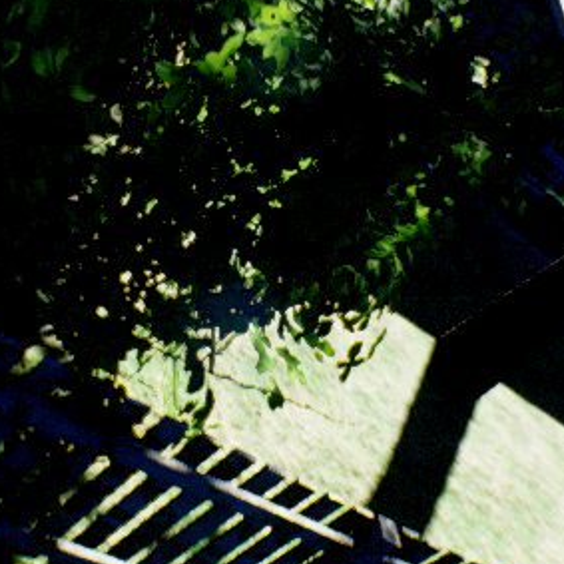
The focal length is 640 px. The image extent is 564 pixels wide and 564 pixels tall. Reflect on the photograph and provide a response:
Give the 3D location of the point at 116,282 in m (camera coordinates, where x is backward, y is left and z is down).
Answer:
(-2.26, 0.59, -0.02)

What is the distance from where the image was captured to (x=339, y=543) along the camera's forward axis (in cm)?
351

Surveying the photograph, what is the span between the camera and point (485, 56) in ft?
42.0

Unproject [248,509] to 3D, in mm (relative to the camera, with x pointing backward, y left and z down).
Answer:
(-3228, 170, 1031)

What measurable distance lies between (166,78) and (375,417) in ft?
18.2

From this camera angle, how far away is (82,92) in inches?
73.0

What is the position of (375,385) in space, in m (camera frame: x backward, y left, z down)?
(-7.42, -1.02, 1.07)

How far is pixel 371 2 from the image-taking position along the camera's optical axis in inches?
130

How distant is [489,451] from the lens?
28.0 feet

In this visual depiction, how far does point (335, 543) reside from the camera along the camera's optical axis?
3.51 metres

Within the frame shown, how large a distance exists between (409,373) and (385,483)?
218 centimetres

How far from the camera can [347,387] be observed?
6934mm

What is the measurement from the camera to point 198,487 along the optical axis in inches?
121

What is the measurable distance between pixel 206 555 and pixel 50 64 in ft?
8.69

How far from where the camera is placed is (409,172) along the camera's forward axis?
7.02 ft
